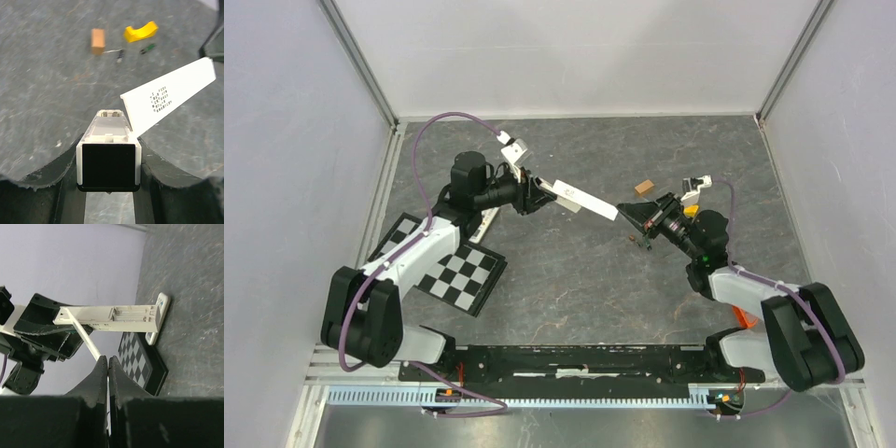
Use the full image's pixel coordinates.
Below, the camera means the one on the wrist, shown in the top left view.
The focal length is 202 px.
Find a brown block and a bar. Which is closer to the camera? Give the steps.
Brown block: pixel (97, 39), depth: about 41.4 cm
Bar: pixel (109, 135), depth: about 10.7 cm
Comparison: 10.7 < 41.4
Answer: bar
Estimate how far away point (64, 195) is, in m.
0.07
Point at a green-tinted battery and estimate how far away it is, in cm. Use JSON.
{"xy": [148, 47], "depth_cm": 46.3}
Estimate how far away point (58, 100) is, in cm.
36.3
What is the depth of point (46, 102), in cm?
35.7
